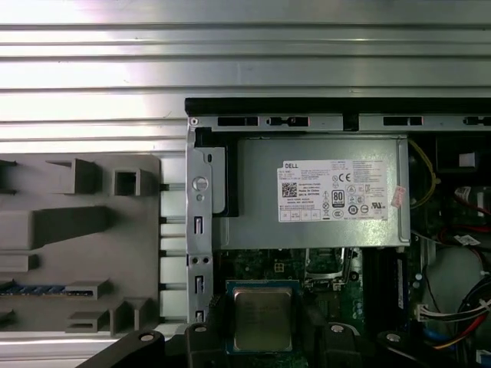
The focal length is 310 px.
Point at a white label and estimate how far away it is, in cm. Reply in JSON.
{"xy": [326, 189], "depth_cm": 21.2}
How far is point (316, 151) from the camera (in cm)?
21.2
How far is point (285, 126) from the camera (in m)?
0.20
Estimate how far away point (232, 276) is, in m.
0.35
